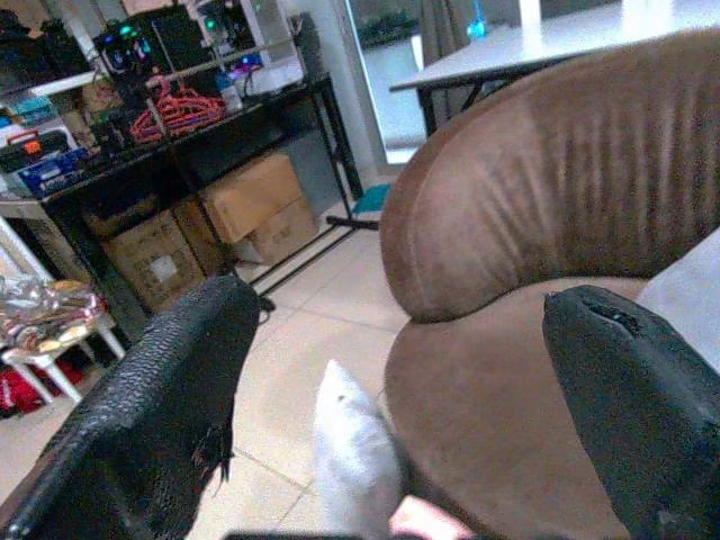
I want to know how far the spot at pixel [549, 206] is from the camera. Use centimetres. 81.9 cm.
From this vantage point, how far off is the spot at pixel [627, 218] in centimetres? 76.9 cm.
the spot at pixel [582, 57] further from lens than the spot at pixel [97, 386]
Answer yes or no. Yes.
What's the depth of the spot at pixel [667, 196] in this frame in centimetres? 72.9 cm.
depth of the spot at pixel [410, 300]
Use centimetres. 83.7 cm.
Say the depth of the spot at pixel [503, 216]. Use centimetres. 82.4 cm.
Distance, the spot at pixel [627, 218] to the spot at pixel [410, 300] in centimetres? 39.0 cm.
